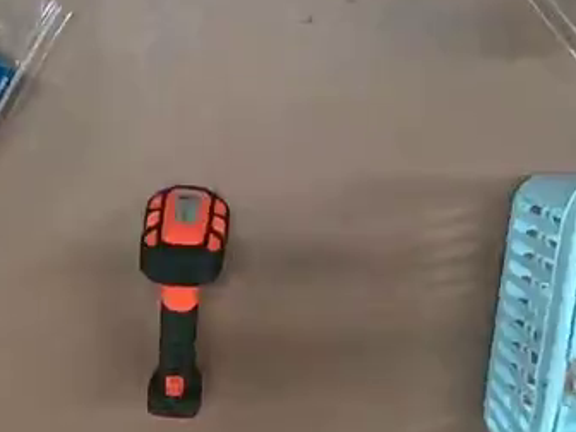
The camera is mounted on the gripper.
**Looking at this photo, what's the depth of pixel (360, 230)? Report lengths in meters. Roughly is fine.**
0.61 m

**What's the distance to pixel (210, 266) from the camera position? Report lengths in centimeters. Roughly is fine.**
52 cm

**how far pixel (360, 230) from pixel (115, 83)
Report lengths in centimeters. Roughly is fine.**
25 cm

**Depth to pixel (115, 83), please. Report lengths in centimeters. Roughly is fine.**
58 cm

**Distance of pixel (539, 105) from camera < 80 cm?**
Yes

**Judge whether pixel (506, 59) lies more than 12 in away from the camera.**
Yes

